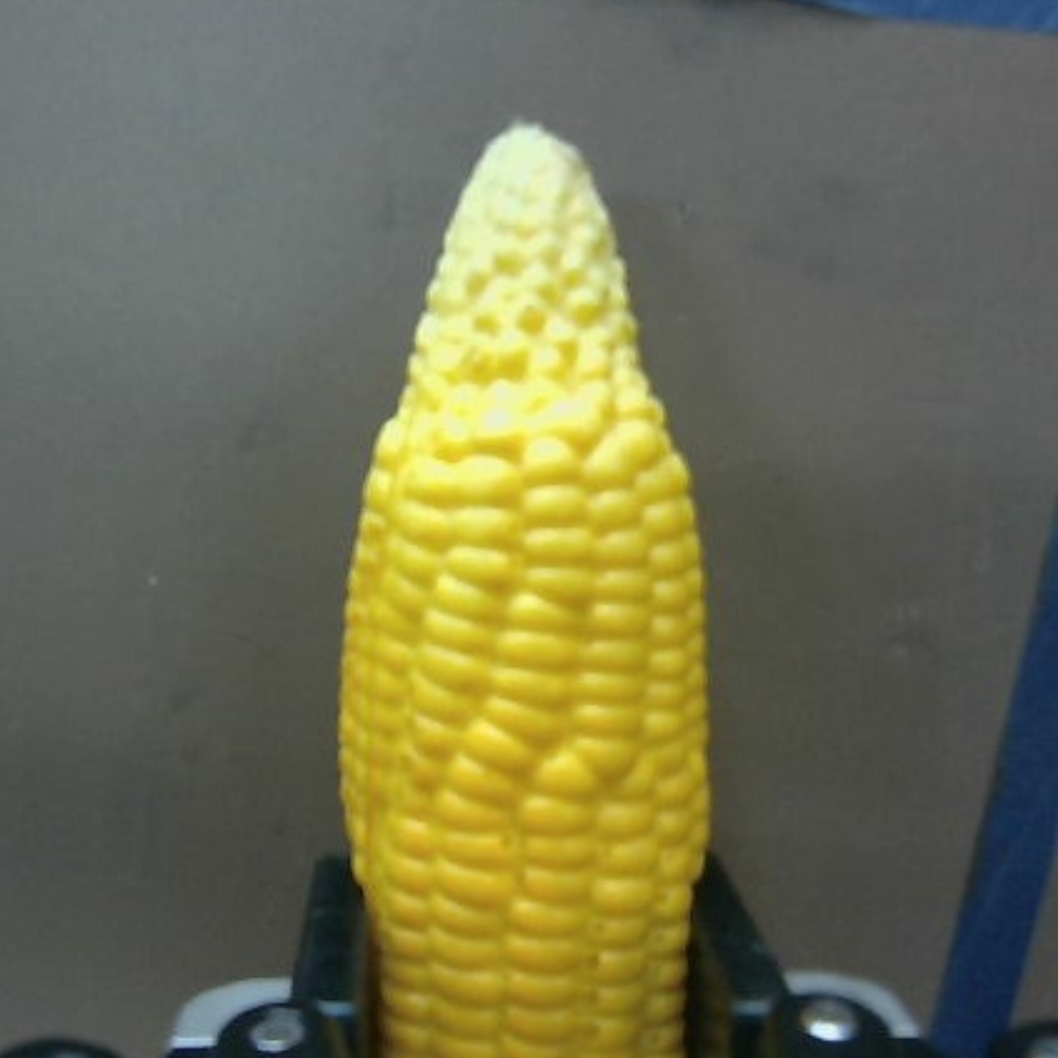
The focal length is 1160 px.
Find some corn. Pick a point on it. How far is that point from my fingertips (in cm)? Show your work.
Where the fingertips would meet: pixel (514, 924), depth ≈ 16.0 cm
Corn: pixel (526, 616), depth ≈ 12.1 cm
Forward = object depth - fingertip depth = 12.1 - 16.0 = -3.9 cm
Right of the fingertips ≈ -0.2 cm
Down from the fingertips ≈ -4.7 cm
Total distance = √(forward² + right² + down²) = √((-3.9)² + (-0.2)² + (-4.7)²) = 6.1 cm
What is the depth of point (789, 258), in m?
0.15
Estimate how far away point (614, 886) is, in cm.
12.4
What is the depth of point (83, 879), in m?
0.19
